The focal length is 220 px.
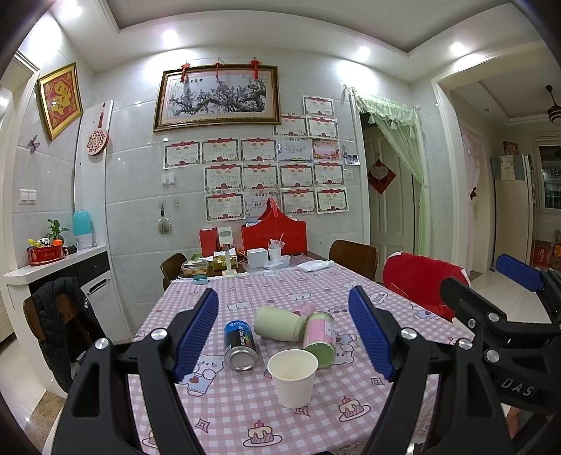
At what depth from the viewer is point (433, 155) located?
1.819 meters

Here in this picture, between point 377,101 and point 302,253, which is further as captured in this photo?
point 377,101

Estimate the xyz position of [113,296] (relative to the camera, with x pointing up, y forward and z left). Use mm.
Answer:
(-480, 1222, 1280)

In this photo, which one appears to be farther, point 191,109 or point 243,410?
point 191,109

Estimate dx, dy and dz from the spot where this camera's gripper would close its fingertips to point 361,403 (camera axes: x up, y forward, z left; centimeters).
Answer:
(-24.2, 12.2, -12.9)

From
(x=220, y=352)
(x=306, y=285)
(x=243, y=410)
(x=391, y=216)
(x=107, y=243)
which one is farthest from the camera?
(x=391, y=216)

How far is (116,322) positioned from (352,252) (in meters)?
1.752

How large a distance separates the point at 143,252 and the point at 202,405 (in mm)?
1402

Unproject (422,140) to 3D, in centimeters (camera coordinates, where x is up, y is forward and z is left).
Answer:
(102.7, 186.3, -154.8)

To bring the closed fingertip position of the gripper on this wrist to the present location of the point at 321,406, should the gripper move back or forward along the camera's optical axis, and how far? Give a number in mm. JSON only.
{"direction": "forward", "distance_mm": 131}

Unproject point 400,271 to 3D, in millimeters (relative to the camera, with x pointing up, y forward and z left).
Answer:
(-168, 841, -520)

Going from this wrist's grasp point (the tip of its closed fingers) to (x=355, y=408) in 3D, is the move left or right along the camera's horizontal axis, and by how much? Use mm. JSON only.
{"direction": "right", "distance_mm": 117}

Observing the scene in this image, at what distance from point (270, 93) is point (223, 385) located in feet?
5.881

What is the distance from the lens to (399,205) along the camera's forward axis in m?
2.228

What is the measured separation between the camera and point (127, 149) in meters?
1.227

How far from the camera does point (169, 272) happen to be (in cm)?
96.0

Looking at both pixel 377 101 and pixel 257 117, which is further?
pixel 377 101

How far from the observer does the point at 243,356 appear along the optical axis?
1.165 feet

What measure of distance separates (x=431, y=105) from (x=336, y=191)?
1.637 m

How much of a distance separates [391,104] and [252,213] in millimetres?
1796

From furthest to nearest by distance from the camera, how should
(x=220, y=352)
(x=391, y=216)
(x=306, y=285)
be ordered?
1. (x=391, y=216)
2. (x=306, y=285)
3. (x=220, y=352)

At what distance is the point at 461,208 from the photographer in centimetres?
160.1

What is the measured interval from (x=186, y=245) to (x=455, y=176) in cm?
248.4

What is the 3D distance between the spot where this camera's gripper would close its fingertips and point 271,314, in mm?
373

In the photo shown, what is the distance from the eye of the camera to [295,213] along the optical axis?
5.264 feet

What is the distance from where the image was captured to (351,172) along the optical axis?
1.696 meters

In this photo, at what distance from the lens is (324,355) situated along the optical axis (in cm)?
35.4
